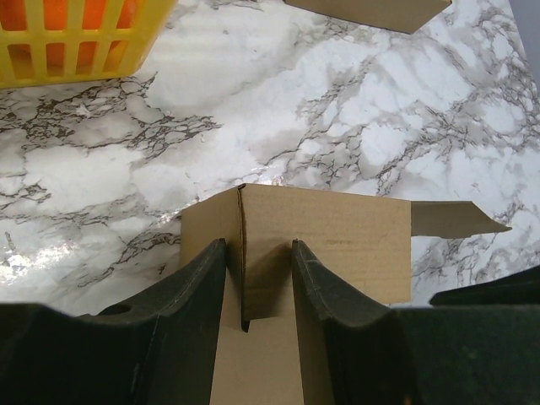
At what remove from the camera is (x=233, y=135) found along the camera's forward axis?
0.257 metres

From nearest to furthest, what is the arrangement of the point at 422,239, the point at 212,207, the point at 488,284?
the point at 212,207 → the point at 488,284 → the point at 422,239

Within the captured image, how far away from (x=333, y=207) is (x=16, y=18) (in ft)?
0.519

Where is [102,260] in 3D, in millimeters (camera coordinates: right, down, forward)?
(-104, 33, 202)

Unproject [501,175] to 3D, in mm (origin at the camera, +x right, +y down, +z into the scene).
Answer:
(304, -41, 433)

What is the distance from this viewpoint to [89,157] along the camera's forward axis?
0.207 meters

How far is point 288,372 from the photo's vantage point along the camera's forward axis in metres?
0.251

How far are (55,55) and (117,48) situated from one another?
3.0 centimetres

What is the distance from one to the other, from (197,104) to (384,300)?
18.6 cm

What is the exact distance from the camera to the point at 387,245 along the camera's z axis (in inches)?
7.07

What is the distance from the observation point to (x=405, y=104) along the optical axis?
1.187 ft

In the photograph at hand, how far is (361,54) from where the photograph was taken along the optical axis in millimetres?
341

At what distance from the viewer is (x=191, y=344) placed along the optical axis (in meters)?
0.084

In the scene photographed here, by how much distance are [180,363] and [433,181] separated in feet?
1.166

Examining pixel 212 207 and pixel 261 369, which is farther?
pixel 261 369

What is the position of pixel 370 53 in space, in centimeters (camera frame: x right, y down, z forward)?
(10.5, -16.2, 34.8)

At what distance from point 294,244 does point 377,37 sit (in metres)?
0.315

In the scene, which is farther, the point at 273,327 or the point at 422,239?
the point at 422,239

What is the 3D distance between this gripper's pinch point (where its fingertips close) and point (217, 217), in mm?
28

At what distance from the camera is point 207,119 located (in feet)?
0.816

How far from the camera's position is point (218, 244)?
13.8 centimetres

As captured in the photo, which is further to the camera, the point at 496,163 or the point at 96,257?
the point at 496,163

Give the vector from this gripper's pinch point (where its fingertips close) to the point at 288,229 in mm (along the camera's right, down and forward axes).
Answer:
(14, -9, 1)

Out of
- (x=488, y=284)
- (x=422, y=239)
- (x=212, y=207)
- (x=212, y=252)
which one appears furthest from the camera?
(x=422, y=239)

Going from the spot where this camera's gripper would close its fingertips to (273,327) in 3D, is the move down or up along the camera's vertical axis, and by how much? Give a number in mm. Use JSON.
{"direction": "down", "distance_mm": 74}

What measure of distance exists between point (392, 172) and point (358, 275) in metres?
0.196

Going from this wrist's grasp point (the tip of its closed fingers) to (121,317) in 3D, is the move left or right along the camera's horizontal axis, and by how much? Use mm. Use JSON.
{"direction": "left", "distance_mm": 24}
